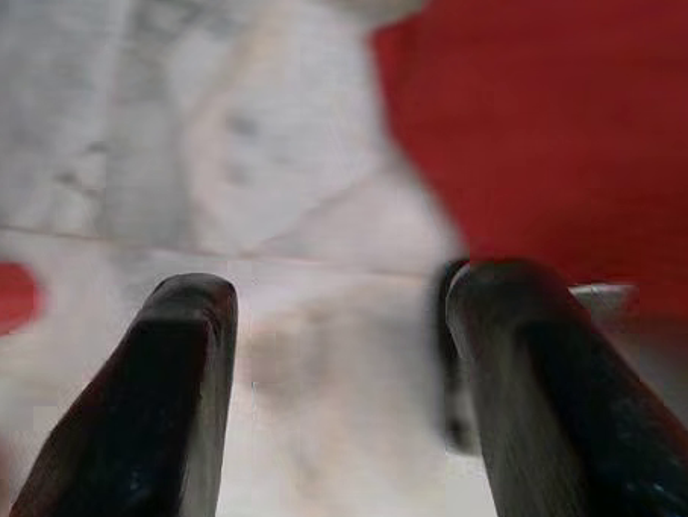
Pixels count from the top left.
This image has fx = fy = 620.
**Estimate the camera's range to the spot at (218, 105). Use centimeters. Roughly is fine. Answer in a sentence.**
The depth of the spot at (218, 105) is 62 centimetres.

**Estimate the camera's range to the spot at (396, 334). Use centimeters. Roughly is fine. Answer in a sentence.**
The depth of the spot at (396, 334) is 62 centimetres.

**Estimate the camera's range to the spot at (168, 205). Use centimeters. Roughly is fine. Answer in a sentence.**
The depth of the spot at (168, 205) is 63 centimetres.

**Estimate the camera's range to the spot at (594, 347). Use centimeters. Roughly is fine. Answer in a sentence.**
The depth of the spot at (594, 347) is 7 centimetres.

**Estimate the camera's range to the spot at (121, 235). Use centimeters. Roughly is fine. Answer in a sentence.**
The depth of the spot at (121, 235) is 64 centimetres.

